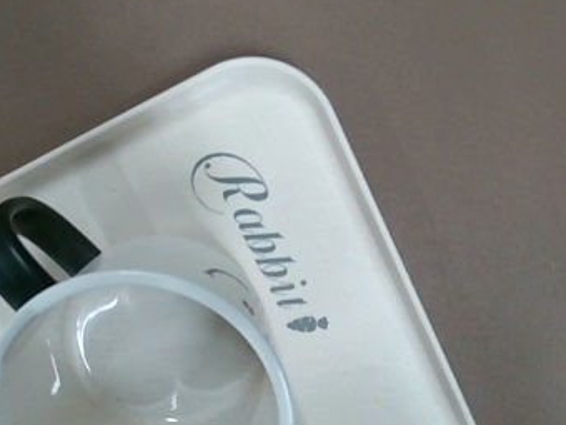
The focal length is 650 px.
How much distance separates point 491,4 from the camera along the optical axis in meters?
0.263

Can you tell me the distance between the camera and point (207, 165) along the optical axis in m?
0.262

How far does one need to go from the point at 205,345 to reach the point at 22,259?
9.8 cm

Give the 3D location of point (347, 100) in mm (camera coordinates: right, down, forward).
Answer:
(25, -44, 265)

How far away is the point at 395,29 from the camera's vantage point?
0.262m

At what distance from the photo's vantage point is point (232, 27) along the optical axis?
0.258 meters

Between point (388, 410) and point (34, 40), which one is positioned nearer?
point (34, 40)

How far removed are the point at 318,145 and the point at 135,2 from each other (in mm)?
91

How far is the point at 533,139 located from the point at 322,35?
9.4 centimetres

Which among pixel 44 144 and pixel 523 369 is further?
pixel 523 369

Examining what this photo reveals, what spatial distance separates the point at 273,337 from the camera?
0.273m

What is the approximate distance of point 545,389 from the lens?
286mm

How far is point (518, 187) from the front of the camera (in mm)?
274

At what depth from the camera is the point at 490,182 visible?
27.3 centimetres

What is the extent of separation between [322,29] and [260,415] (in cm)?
15.1

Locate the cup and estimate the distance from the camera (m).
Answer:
(137, 412), 0.269 m

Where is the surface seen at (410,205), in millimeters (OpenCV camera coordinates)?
(51, -2, 272)
